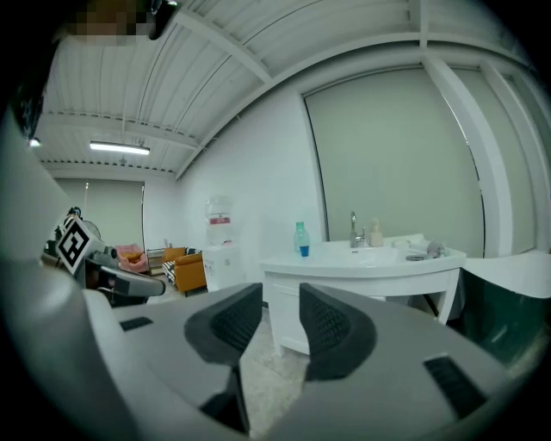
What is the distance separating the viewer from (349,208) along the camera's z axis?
105.2 cm

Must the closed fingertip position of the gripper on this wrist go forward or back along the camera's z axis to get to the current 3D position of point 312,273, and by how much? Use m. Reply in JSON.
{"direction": "forward", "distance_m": 0.465}

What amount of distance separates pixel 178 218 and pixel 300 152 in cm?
412.4

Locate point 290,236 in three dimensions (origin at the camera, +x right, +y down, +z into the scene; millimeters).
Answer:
(116, 172, 1226)

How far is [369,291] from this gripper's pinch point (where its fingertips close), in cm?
58.9

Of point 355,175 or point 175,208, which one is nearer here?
point 355,175

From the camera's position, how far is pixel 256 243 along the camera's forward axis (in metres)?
1.496

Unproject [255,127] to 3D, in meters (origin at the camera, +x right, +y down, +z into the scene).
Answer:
(-0.310, -1.216, 1.523)

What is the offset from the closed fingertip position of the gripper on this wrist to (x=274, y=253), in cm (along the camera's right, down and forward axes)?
(-3.7, 32.1, 123.9)

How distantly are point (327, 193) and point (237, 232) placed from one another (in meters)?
1.243

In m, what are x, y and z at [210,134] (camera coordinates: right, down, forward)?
(-1.258, -1.551, 2.001)

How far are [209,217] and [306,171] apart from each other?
0.994 metres

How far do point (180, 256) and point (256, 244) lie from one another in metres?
2.623

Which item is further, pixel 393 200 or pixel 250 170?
pixel 250 170

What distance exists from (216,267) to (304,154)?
4.269 ft

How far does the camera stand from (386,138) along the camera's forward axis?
2.730ft

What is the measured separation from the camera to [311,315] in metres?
0.087

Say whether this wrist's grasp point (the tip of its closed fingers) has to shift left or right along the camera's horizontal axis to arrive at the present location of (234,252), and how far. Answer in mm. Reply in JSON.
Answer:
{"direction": "left", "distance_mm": 419}

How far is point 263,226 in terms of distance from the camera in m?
1.428

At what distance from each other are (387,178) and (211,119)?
2760 mm

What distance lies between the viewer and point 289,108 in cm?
121.2

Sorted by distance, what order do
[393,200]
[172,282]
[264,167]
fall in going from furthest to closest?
[172,282], [264,167], [393,200]

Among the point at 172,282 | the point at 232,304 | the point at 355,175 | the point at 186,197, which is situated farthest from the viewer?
the point at 186,197

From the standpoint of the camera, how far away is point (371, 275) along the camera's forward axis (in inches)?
17.26

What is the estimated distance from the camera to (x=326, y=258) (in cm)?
75.5

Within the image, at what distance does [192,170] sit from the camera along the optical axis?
111.59 inches
